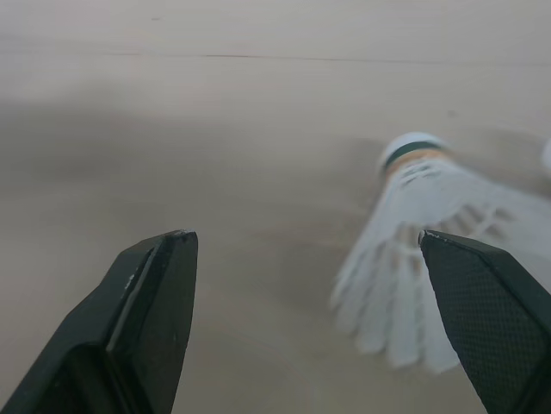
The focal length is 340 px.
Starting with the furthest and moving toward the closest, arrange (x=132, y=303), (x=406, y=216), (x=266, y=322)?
(x=406, y=216), (x=266, y=322), (x=132, y=303)

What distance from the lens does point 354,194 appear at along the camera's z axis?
0.134 m

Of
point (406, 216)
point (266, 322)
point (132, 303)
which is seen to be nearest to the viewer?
point (132, 303)

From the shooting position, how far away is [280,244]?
0.401 ft

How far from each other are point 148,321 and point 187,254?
2.9cm

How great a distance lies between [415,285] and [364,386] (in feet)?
0.123

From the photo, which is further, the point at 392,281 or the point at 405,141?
the point at 405,141

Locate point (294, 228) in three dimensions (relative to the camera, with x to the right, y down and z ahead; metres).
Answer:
(0.007, 0.008, 0.127)

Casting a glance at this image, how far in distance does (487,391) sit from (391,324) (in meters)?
0.032

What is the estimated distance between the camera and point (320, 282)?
112mm

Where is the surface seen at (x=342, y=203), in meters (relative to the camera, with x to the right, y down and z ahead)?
(0.026, -0.002, 0.132)

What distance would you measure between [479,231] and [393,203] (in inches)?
1.20

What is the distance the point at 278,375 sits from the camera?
0.088m

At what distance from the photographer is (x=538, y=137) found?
139mm

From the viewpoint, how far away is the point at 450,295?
8.4 centimetres

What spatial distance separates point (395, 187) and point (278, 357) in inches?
3.11

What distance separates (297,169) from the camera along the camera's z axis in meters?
0.145

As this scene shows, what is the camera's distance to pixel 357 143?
14.9 centimetres

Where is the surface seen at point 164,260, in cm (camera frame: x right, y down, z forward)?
(-2.4, 1.1, 7.2)

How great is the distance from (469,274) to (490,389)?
23 millimetres

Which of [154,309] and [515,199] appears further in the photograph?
[515,199]

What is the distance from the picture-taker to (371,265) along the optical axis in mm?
114

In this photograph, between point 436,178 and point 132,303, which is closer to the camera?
point 132,303
